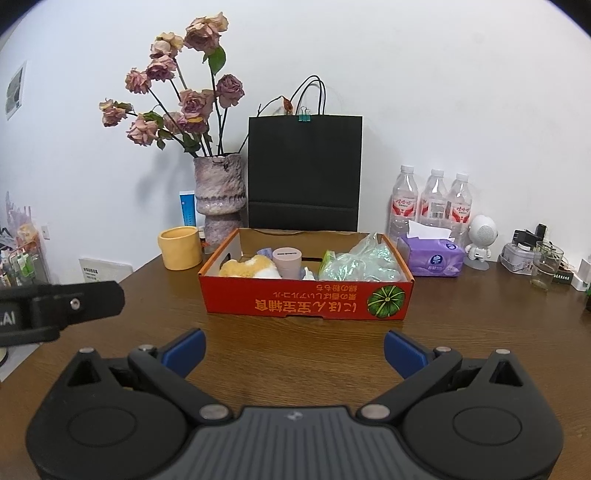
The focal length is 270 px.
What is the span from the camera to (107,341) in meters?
0.354

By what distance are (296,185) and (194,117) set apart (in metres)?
0.269

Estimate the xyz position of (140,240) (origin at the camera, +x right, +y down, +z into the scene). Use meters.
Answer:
(-0.588, -0.100, 0.918)

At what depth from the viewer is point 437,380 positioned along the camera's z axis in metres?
0.066

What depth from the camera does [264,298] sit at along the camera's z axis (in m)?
0.415

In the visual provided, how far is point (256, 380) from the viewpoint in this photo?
1.028 feet

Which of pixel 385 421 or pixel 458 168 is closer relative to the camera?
pixel 385 421

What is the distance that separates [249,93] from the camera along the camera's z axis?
24.55 inches

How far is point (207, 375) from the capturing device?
1.034 ft

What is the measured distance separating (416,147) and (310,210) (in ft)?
1.053

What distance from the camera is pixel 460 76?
47.5 cm

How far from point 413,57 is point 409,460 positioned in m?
0.766

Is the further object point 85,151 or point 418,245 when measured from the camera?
point 85,151

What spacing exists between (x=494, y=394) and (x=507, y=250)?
77.2 centimetres

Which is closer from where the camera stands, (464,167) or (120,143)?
(464,167)

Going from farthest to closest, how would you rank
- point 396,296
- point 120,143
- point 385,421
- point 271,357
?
point 120,143 > point 396,296 > point 271,357 > point 385,421

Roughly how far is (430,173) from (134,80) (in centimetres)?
76.0

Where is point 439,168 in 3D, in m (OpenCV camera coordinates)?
(0.366, -0.249, 0.599)

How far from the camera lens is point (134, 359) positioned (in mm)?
74

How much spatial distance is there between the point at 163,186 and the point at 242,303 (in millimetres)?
608

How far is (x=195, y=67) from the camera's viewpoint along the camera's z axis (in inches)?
24.02

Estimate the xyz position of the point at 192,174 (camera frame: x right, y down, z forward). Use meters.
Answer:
(-0.315, -0.281, 0.762)

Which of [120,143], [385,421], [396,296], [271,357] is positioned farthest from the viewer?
[120,143]
